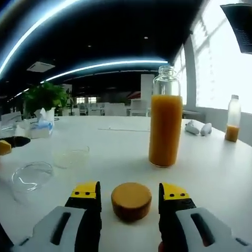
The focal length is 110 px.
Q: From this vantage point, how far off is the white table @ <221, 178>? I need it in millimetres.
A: Approx. 137 millimetres
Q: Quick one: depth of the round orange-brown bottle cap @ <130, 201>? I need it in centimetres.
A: Approx. 9.9 centimetres
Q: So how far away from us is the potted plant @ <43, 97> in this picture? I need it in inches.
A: Approx. 20.6 inches
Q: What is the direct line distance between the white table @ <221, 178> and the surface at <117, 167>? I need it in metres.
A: Approx. 0.219 metres
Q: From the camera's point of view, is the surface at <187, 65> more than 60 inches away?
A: Yes
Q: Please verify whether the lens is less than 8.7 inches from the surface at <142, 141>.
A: No
